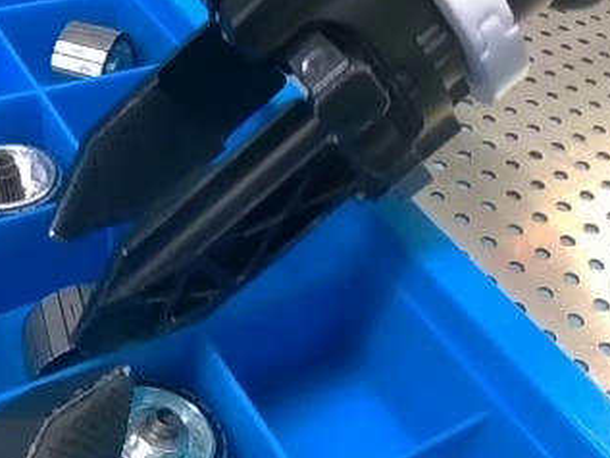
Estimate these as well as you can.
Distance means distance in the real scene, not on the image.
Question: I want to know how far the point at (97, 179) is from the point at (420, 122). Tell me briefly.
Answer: Around 3.5 inches, point to point.

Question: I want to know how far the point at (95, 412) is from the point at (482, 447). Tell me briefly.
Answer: Around 4.9 inches, point to point.

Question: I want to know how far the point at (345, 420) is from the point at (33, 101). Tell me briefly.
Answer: Around 5.7 inches, point to point.

